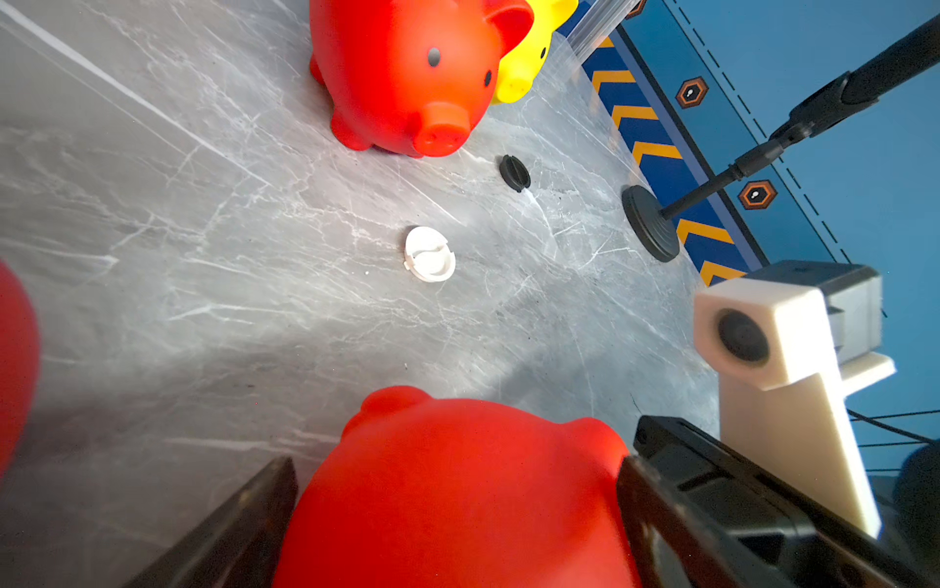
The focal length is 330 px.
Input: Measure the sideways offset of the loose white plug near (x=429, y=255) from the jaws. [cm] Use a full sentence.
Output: For the fingers to line up with the loose white plug near (x=429, y=255), the hand should shift 1.9 cm to the left.
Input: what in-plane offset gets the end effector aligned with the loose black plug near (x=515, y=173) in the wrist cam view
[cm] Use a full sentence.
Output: Lining up the fingers on the loose black plug near (x=515, y=173) means moving them 5.3 cm to the right and 3.9 cm up.
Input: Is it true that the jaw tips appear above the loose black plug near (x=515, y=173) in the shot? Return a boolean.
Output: False.
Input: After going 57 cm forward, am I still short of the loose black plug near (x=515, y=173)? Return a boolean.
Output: False
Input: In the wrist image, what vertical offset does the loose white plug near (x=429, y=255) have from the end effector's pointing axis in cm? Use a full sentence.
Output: To line the gripper up with the loose white plug near (x=429, y=255) in its own frame, it must move 1.3 cm up.
